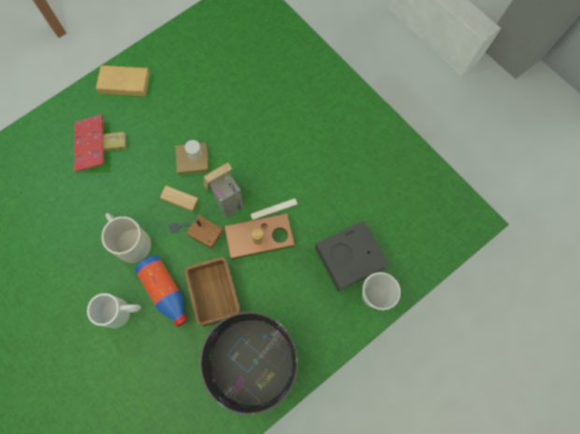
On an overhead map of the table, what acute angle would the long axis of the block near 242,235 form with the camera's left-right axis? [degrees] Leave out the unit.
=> 13
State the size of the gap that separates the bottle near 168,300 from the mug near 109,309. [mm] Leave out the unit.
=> 28
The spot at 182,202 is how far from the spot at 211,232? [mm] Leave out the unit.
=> 108
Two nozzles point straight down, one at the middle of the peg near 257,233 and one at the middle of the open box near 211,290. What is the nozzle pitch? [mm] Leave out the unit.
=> 159
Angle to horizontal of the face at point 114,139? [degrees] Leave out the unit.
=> 0
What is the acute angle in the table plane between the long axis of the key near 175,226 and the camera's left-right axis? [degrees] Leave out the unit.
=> 13
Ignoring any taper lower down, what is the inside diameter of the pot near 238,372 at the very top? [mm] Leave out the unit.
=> 186
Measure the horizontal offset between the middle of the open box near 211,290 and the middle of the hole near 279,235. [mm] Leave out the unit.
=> 203
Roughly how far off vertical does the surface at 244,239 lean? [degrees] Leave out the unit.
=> 90
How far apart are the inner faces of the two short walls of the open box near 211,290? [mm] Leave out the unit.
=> 122
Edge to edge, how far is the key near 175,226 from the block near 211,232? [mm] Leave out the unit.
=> 9
